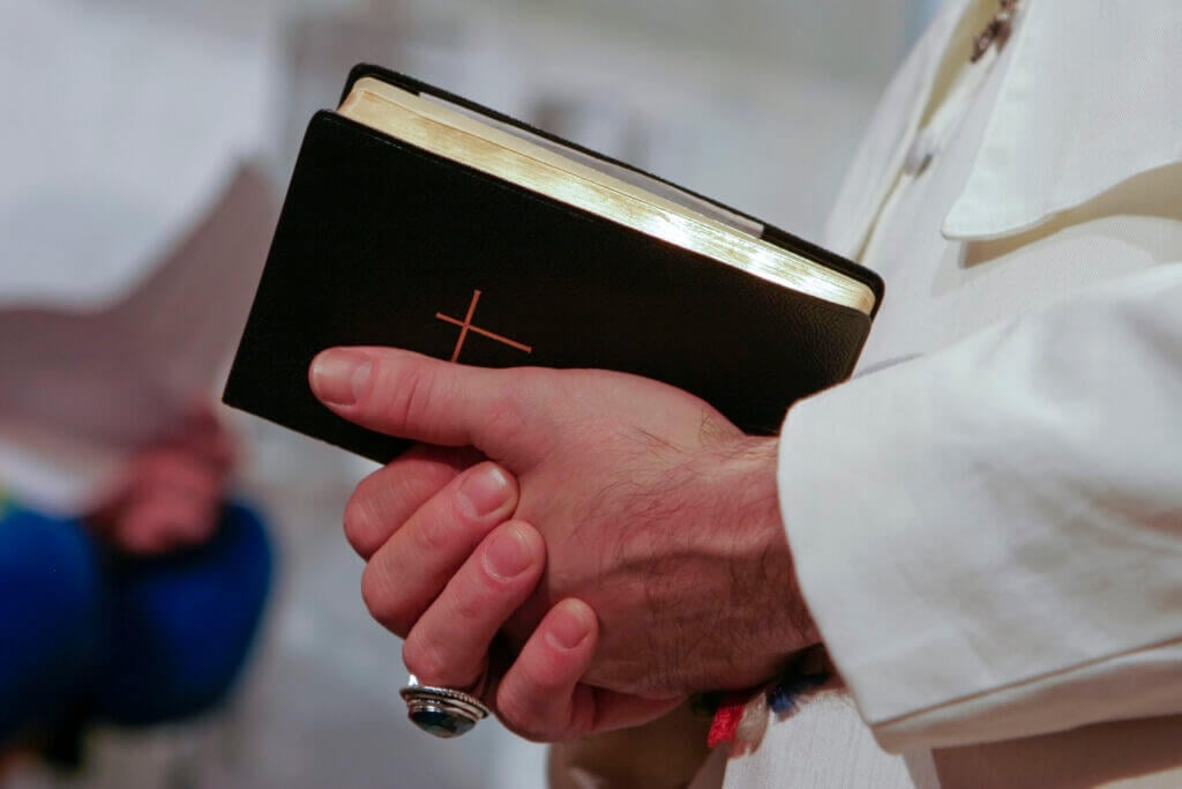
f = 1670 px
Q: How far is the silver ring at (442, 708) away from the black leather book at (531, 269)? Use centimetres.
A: Looks like 12.3 centimetres.
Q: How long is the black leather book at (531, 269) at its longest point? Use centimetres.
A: Estimated 15.9 centimetres.
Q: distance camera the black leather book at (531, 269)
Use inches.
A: About 17.3 inches from the camera.
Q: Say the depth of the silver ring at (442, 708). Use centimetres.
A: Around 45.7 centimetres.
